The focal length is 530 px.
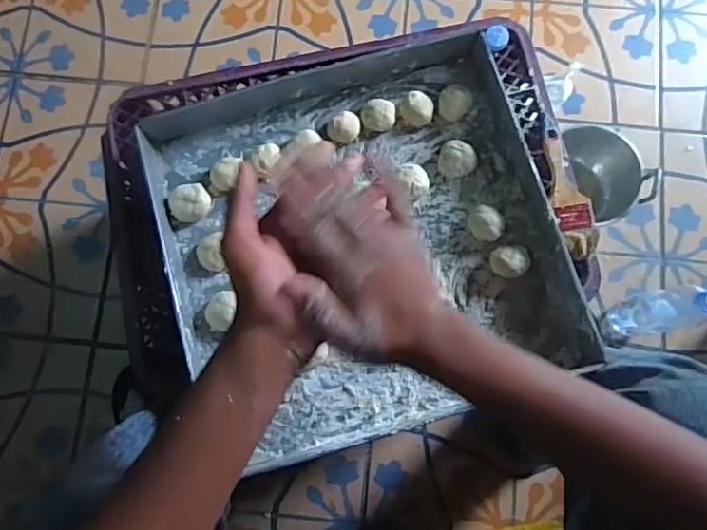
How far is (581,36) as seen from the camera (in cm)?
104.6

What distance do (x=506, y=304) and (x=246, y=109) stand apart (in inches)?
16.79

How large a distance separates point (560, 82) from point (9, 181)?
1.05 meters

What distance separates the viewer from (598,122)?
1005 millimetres

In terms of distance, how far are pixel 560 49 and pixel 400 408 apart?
792 millimetres

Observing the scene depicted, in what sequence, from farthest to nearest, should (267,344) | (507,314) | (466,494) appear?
(466,494) → (507,314) → (267,344)

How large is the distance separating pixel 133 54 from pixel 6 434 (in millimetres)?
731

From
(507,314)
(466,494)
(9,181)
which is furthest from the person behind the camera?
(9,181)

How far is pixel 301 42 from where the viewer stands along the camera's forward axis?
104.1 centimetres

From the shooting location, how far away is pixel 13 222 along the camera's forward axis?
974mm

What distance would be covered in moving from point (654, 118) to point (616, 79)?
10.4 centimetres

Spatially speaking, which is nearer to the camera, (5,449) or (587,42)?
(5,449)

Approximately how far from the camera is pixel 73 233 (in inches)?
38.50

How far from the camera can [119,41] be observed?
1037mm

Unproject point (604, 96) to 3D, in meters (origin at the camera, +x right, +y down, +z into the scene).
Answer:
(0.483, -0.324, 1.018)

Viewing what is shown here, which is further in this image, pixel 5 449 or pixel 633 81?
pixel 633 81

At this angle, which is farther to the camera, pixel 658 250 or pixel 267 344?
pixel 658 250

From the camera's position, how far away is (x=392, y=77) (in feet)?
2.42

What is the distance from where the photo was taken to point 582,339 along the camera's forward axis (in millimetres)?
640

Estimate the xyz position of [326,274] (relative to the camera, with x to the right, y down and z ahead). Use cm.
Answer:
(-1.8, 0.7, 35.4)

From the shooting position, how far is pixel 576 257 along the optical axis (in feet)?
2.17

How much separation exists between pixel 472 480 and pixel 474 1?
2.991 ft

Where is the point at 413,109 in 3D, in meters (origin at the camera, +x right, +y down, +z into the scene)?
(0.079, -0.204, 0.697)
